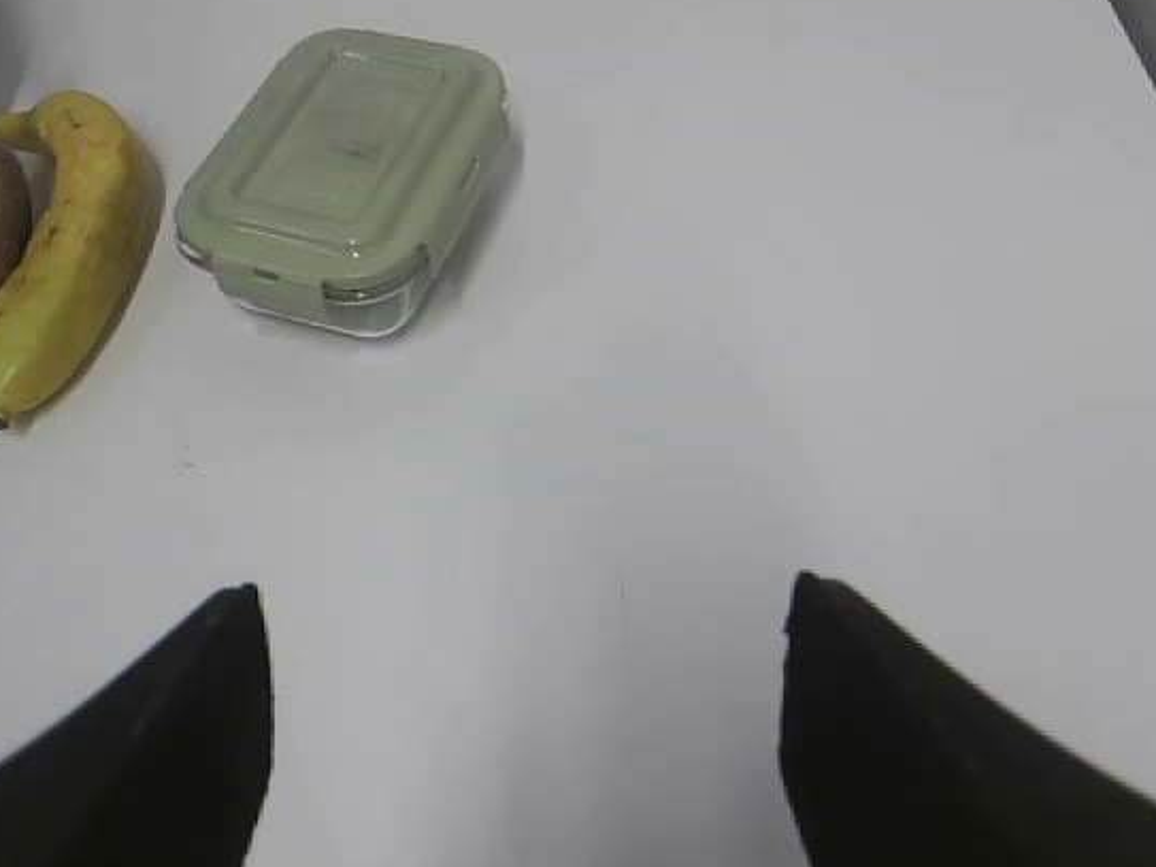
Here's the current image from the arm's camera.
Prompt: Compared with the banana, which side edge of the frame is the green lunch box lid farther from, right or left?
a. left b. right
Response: a

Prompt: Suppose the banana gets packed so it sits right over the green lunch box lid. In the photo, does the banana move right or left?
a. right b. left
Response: a

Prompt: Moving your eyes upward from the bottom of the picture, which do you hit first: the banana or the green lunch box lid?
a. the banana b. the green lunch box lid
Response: a

